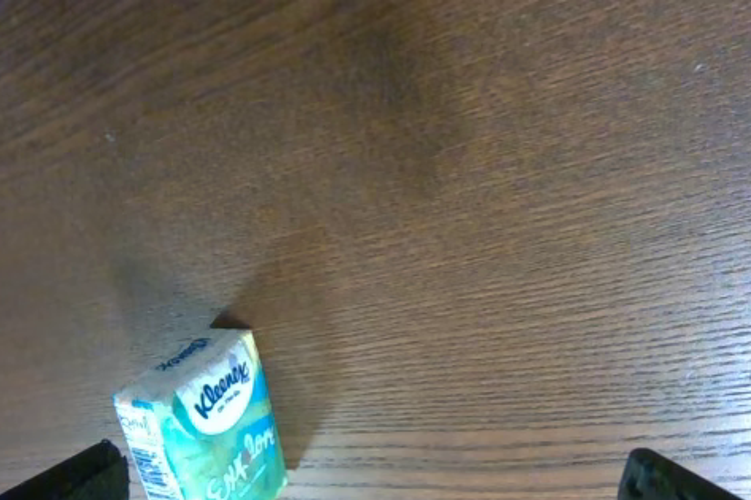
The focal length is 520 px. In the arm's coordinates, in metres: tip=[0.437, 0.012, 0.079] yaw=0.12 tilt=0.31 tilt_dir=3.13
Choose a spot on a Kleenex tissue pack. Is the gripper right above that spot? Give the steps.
Kleenex tissue pack: pixel (194, 407)
Where the gripper would land: (452, 296)
Offset right in the image ≈ -0.078 m
Offset up in the image ≈ -0.036 m
Image right, in the arm's axes = (cos(yaw), sin(yaw)) = (cos(0.12), sin(0.12)) = (0.993, 0.120)
Image up, in the arm's axes = (-sin(yaw), cos(yaw)) = (-0.120, 0.993)
Move = offset right × image right + offset up × image up = -0.078 × (0.993, 0.120) + (-0.036) × (-0.120, 0.993) = (-0.073, -0.045) m
New position = tip + move = (0.437, 0.012) + (-0.073, -0.045) = (0.364, -0.033) m
Length of the move = √((-0.073)² + (-0.045)²) = 0.086 m
Lined up (within 0.02 m)? 0.086 ≥ 0.02, so no
